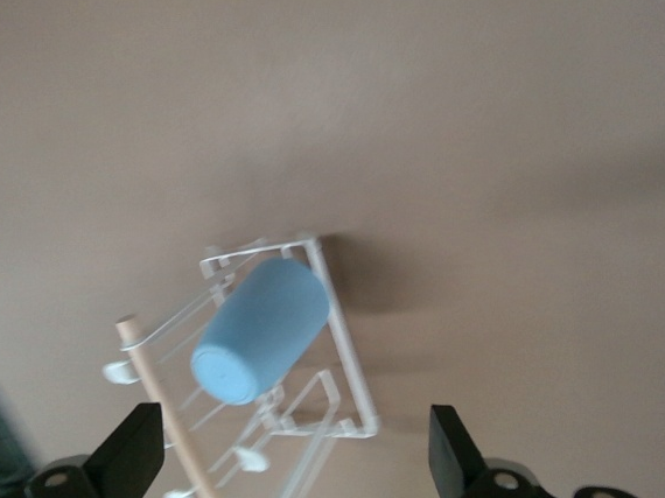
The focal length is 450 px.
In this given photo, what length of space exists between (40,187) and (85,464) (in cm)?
54.0

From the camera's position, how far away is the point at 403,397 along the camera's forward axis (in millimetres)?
456

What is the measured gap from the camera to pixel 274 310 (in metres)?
0.327

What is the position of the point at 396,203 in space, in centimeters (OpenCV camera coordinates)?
(5.3, -3.8, 38.2)

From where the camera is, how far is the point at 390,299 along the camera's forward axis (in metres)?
0.418

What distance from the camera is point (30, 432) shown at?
81.2 cm

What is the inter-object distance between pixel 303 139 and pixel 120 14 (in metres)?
0.209

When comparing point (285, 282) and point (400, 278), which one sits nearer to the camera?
point (285, 282)

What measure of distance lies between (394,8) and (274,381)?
279 mm

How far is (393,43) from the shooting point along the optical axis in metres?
0.335

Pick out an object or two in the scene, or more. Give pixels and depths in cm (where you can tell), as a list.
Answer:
- light wooden dowel [175, 425]: 32.5 cm
- white wire cup holder [344, 349]
- small light-blue plastic cup [260, 331]: 31.0 cm

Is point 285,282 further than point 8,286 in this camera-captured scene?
No

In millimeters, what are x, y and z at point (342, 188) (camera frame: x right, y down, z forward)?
(8, -52, 394)

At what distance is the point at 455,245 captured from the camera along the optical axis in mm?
376

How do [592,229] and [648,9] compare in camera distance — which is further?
[592,229]

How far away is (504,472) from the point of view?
0.108 meters

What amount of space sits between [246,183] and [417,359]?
0.234 meters

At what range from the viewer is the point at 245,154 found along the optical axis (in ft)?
1.372
